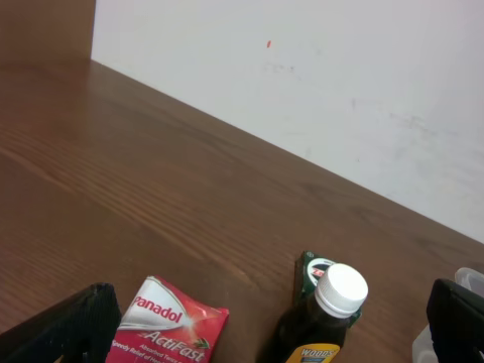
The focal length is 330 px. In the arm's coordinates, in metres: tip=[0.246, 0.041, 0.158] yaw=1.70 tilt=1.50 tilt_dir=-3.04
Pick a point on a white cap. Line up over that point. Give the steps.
White cap: at (342, 288)
Going straight down, the gripper lands: below the image
Error right in the image ≈ 0.076 m
Error up in the image ≈ 0.078 m
Image right, in the arm's axes = (cos(yaw), sin(yaw)) = (cos(1.70), sin(1.70)) = (-0.129, 0.992)
Image up, in the arm's axes = (-sin(yaw), cos(yaw)) = (-0.992, -0.129)
Move = error right · image right + error up · image up = 0.076 · (-0.129, 0.992) + 0.078 · (-0.992, -0.129) = (-0.087, 0.065) m
Target = tip + move = (0.246, 0.041) + (-0.087, 0.065) = (0.159, 0.106) m
Distance to move = √((-0.087)² + 0.065²) = 0.109 m
Lined up to begin with (within 0.02 m)? 0.109 ≥ 0.02, so no
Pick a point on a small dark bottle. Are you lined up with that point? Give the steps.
Small dark bottle: at (307, 341)
Going straight down, the gripper lands: below the image
Error right in the image ≈ 0.072 m
Error up in the image ≈ 0.069 m
Image right, in the arm's axes = (cos(yaw), sin(yaw)) = (cos(1.70), sin(1.70)) = (-0.129, 0.992)
Image up, in the arm's axes = (-sin(yaw), cos(yaw)) = (-0.992, -0.129)
Move = error right · image right + error up · image up = 0.072 · (-0.129, 0.992) + 0.069 · (-0.992, -0.129) = (-0.078, 0.063) m
Target = tip + move = (0.246, 0.041) + (-0.078, 0.063) = (0.168, 0.104) m
Distance to move = √((-0.078)² + 0.063²) = 0.100 m
Lined up (within 0.02 m)? 0.100 ≥ 0.02, so no
